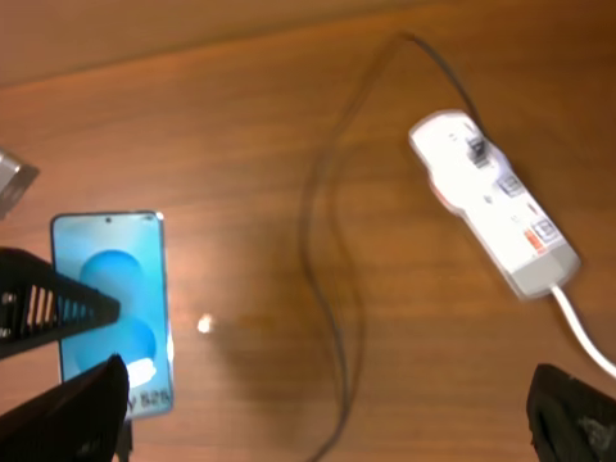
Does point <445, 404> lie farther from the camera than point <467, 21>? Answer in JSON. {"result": false}
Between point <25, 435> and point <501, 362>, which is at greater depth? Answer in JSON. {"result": "point <501, 362>"}
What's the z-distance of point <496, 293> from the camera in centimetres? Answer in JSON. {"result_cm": 40.7}
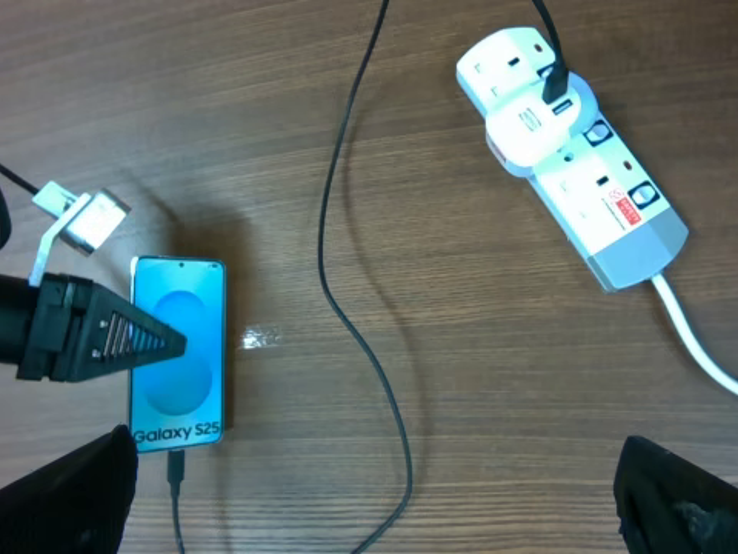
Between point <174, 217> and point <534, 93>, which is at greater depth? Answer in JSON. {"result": "point <174, 217>"}
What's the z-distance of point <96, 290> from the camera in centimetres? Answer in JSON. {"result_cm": 32.4}
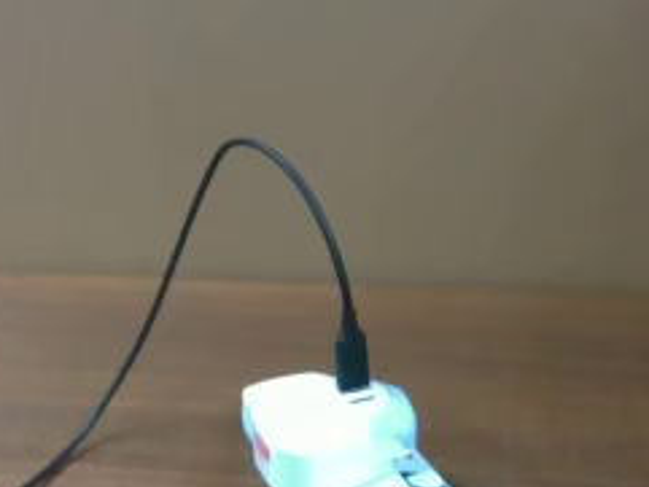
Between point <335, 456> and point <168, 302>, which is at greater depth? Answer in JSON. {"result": "point <168, 302>"}
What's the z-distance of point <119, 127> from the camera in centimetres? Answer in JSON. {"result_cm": 61.9}
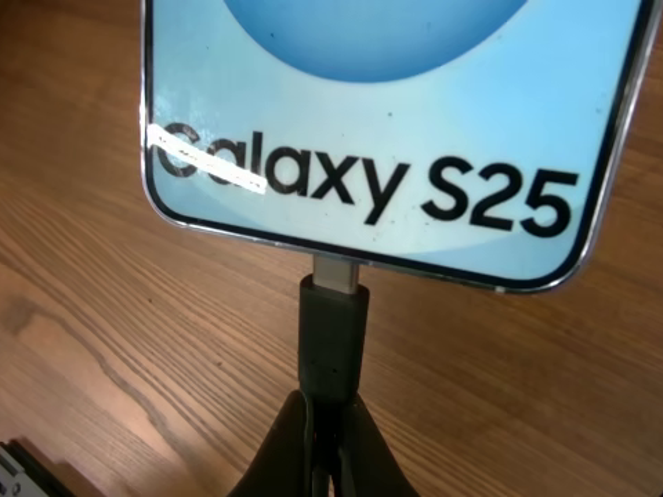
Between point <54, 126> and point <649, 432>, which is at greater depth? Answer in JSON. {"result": "point <54, 126>"}
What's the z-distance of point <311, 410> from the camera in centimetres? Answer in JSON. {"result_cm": 8.4}
